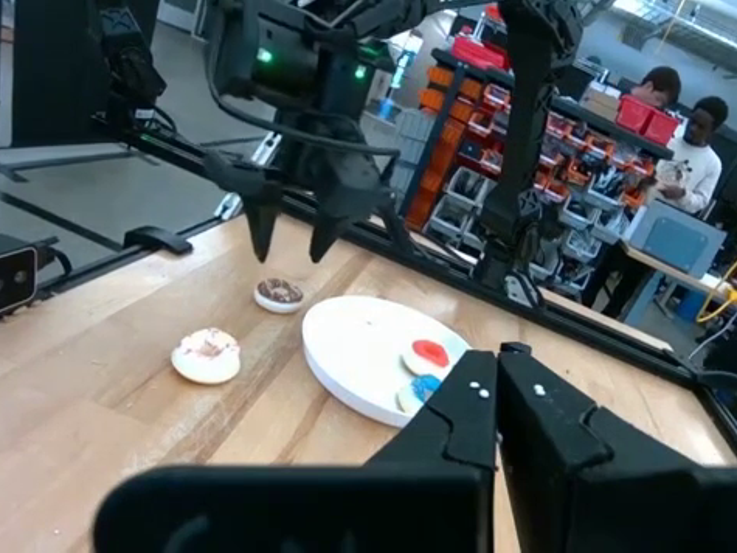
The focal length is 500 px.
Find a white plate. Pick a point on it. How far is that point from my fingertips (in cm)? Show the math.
Where the fingertips would meet: at (492, 361), depth: about 10.9 cm
White plate: at (360, 328), depth: about 52.1 cm
Ahead = object depth - fingertip depth = 52.1 - 10.9 = 41.2 cm
Right of the fingertips: about -9.6 cm
Down from the fingertips: about 3.6 cm
Distance = sqrt(ahead^2 + right^2 + down^2) = sqrt(41.2^2 + (-9.6)^2 + 3.6^2) = 42.5 cm
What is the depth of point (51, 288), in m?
0.398
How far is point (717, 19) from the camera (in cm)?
417.2
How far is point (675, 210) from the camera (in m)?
2.095
